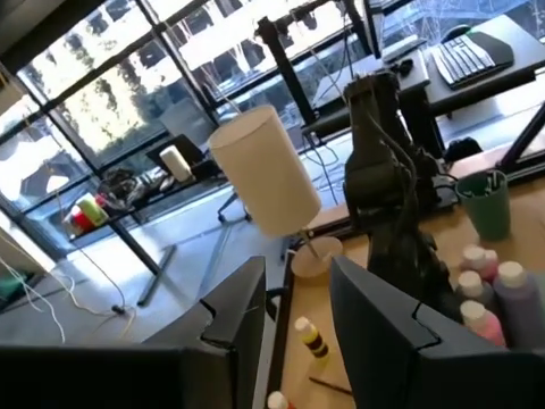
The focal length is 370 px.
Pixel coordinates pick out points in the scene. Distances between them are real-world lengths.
> Pixel [530, 147] to pixel [231, 322], how far?
The distance of pixel [530, 147] from pixel [231, 322] is about 3.4 ft.
> Pixel [23, 47] to pixel [162, 185], how far?
The distance of pixel [23, 47] from pixel [162, 185] is about 7.6 ft.
> Pixel [399, 272] to pixel [2, 261], how far?
The distance of pixel [399, 272] from pixel [2, 261] is about 18.3 ft.
> pixel [23, 47] further from lens than pixel [86, 174]
No
> Which is further into the scene, pixel [231, 322] or pixel [162, 185]?
In terms of distance to the camera, between pixel [231, 322] and pixel [162, 185] the larger belongs to pixel [162, 185].
